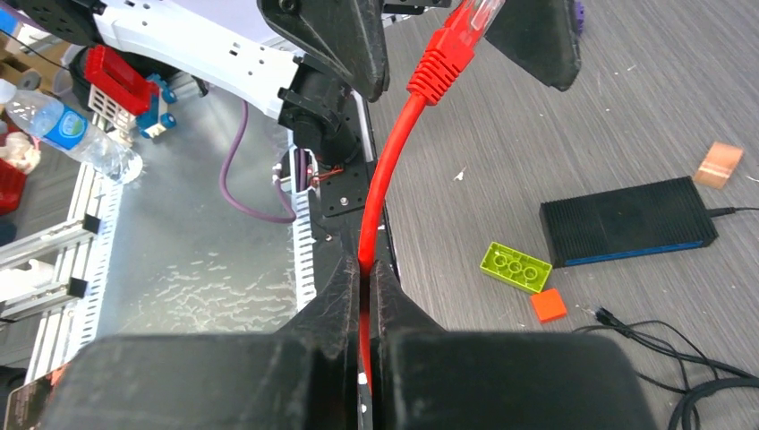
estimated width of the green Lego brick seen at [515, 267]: 1.5 in
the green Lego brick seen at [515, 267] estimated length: 2.6 in
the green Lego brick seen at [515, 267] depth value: 16.1 in
